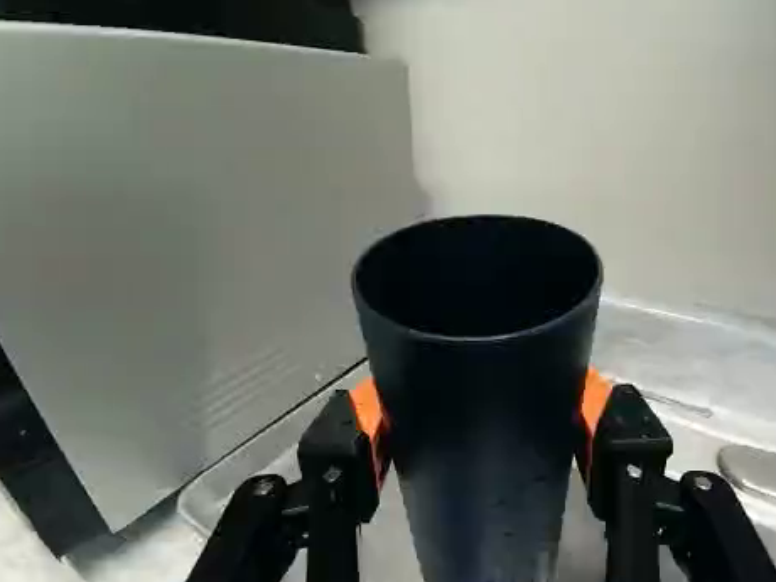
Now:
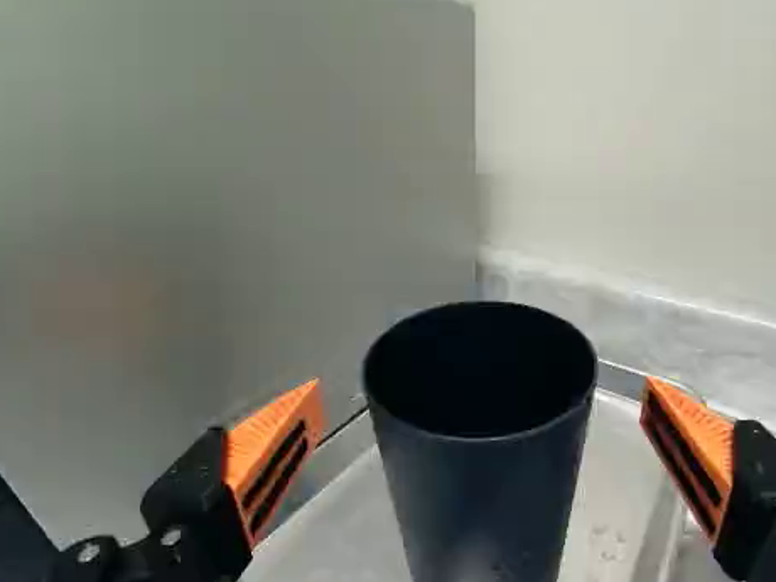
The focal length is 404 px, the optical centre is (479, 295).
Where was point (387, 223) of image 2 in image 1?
[335, 234]
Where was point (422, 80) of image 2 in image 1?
[362, 121]
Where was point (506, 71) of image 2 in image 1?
[439, 108]
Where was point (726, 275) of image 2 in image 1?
[616, 272]
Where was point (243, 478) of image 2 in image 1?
moved
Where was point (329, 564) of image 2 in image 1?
hidden
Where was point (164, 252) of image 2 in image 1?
[161, 257]
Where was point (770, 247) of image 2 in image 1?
[645, 248]
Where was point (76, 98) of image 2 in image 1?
[102, 151]
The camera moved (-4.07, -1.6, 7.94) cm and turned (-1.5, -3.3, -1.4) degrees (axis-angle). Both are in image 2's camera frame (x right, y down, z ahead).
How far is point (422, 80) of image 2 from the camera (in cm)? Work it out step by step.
In image 1: (362, 121)
Lens distortion: small
With the camera's turn undone = (362, 121) rotated by (1.5, 3.3, 1.4) degrees = (390, 108)
Parallax in x = 390 - 422 = -32 px
Pixels from centre = 390 - 479 = -89 px
Depth = (focal length * move right - pixels from centre * move ahead) / parallax = (404 * (-4.07) - (-89) * 7.94) / (-32) = (-1644.28 - (-706.66)) / (-32) = -937.62 / (-32) = 29.3 cm
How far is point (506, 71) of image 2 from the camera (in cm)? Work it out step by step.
In image 1: (439, 108)
Lens distortion: small
With the camera's turn undone = (439, 108) rotated by (1.5, 3.3, 1.4) degrees = (467, 95)
Parallax in x = 467 - 506 = -39 px
Pixels from centre = 467 - 479 = -12 px
Depth = (focal length * move right - pixels from centre * move ahead) / parallax = (404 * (-4.07) - (-12) * 7.94) / (-39) = (-1644.28 - (-95.28)) / (-39) = -1549 / (-39) = 39.7 cm
